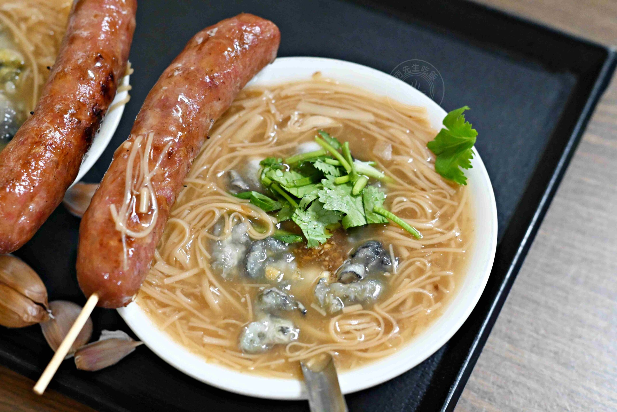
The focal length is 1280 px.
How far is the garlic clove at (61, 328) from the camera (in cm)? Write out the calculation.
Edges: (49, 302), (86, 342)
Physical size ≈ 2.3 cm
Size in the image = sqrt((86 - 49)^2 + (342 - 302)^2) = 54 px
Depth = focal length * physical size / size in the image = 1280 * 2.3 / 54 = 54.5 cm
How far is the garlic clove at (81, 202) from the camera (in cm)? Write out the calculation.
Edges: (96, 183), (78, 217)
Physical size ≈ 1.7 cm
Size in the image = sqrt((96 - 78)^2 + (217 - 183)^2) = 38 px
Depth = focal length * physical size / size in the image = 1280 * 1.7 / 38 = 57.3 cm
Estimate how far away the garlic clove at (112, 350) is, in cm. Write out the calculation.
Edges: (77, 368), (126, 333)
Physical size ≈ 2.5 cm
Size in the image = sqrt((126 - 77)^2 + (368 - 333)^2) = 60 px
Depth = focal length * physical size / size in the image = 1280 * 2.5 / 60 = 53.3 cm
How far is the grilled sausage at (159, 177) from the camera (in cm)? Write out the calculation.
Edges: (248, 14), (84, 293)
Physical size ≈ 12.3 cm
Size in the image = sqrt((248 - 84)^2 + (293 - 14)^2) = 324 px
Depth = focal length * physical size / size in the image = 1280 * 12.3 / 324 = 48.6 cm
